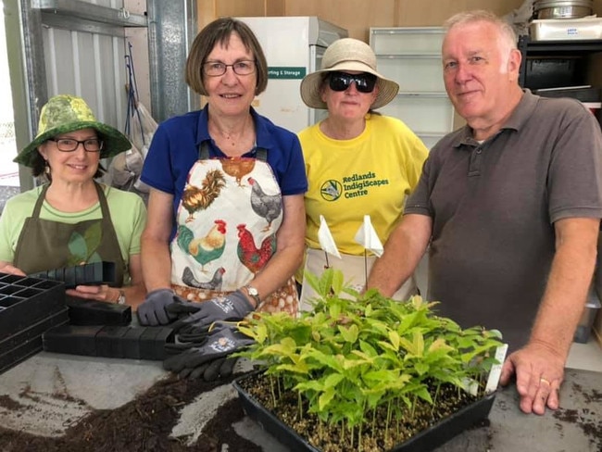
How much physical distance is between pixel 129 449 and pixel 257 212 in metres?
0.92

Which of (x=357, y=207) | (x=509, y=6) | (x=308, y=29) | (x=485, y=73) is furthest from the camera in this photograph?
(x=509, y=6)

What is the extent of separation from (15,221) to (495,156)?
1496 mm

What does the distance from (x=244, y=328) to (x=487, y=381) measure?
1.53 feet

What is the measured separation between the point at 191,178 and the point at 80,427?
88 cm

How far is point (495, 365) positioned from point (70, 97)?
1.54 metres

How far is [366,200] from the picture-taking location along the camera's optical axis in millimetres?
2119

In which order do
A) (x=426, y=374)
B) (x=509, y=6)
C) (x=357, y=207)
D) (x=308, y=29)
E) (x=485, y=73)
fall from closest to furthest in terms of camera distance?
(x=426, y=374), (x=485, y=73), (x=357, y=207), (x=308, y=29), (x=509, y=6)

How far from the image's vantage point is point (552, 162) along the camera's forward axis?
57.7 inches

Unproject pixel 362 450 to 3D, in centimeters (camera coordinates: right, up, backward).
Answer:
(10, -35, -88)

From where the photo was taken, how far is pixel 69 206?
1833 millimetres

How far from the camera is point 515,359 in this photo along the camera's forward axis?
1157 mm

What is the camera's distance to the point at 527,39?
308cm

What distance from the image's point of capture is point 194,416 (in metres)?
1.06

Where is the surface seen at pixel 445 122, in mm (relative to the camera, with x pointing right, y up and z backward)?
(1191, 848, -4594)

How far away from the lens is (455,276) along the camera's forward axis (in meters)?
1.66

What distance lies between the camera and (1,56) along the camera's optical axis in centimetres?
236

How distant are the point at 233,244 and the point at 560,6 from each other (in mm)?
2463

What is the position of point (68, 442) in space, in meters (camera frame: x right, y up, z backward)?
(-0.41, -0.38, -0.98)

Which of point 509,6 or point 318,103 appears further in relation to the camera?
point 509,6

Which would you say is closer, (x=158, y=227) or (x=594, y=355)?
(x=158, y=227)

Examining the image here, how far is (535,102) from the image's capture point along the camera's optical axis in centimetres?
157

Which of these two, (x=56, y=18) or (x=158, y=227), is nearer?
(x=158, y=227)
